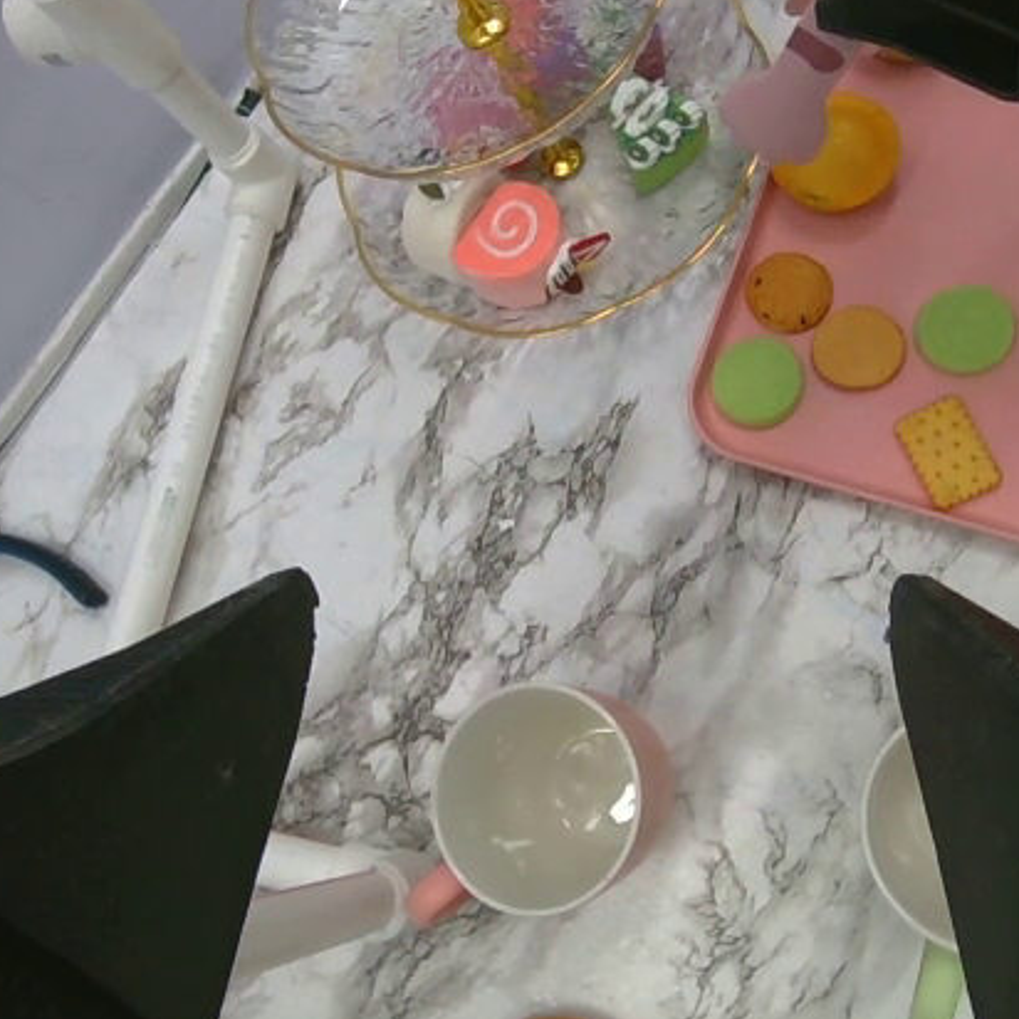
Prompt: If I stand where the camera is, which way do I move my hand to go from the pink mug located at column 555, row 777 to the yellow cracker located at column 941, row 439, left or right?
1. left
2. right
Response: 2

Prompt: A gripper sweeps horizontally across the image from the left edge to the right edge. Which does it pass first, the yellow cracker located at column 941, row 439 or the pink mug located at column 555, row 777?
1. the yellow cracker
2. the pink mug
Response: 2

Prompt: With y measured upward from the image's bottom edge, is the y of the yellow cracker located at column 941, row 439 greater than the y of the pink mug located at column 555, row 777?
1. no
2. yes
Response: 2

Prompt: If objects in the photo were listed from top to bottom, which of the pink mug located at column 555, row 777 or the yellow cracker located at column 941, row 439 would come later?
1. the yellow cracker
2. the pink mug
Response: 2

